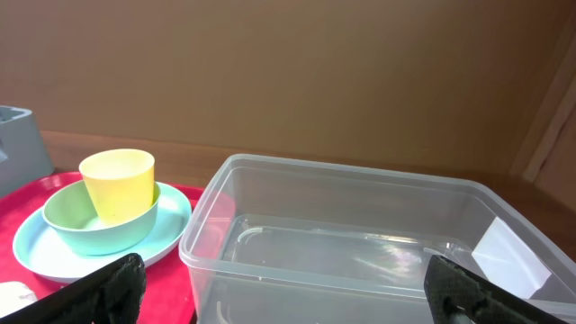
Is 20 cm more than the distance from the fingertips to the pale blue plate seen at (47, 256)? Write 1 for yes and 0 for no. 0
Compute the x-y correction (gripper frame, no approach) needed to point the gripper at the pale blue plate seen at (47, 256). 25.9 cm left and 15.4 cm down
